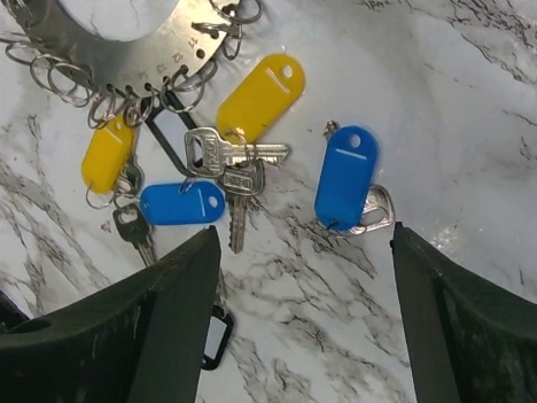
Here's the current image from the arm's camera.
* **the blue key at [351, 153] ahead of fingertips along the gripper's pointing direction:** 5.3 centimeters
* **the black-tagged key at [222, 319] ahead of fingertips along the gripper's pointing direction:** 1.8 centimeters
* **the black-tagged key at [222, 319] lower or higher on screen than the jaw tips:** Lower
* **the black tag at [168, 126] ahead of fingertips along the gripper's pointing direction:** 8.2 centimeters
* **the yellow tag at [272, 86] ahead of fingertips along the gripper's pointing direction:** 7.7 centimeters
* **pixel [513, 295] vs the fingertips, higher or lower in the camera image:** Lower
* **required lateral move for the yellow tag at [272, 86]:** Left
